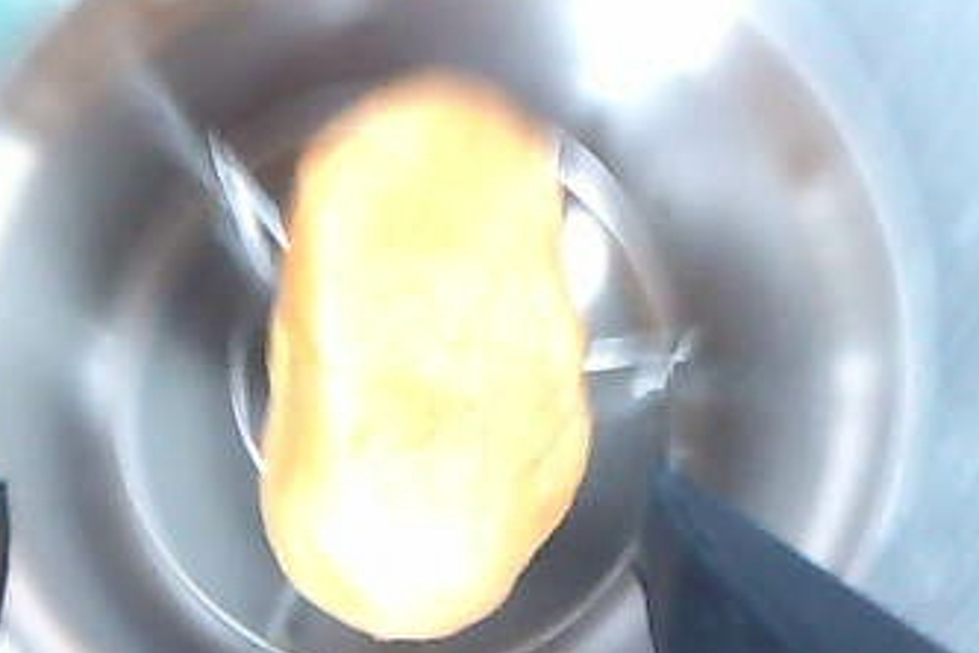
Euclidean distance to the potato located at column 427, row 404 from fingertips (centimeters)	7.4
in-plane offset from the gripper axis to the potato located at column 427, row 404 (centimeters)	1.5 to the right, 2.8 down
